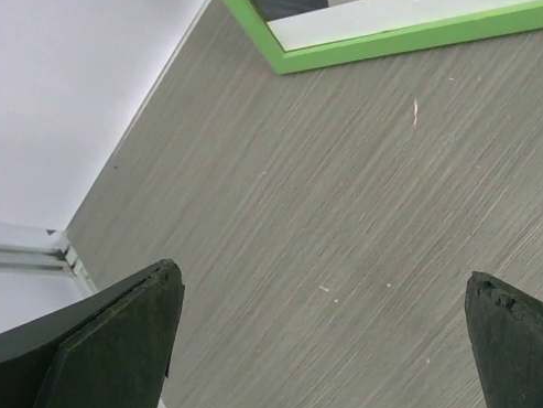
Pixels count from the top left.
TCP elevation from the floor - 27.1 cm
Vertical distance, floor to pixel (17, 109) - 12.0 cm
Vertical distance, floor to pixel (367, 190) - 0.0 cm
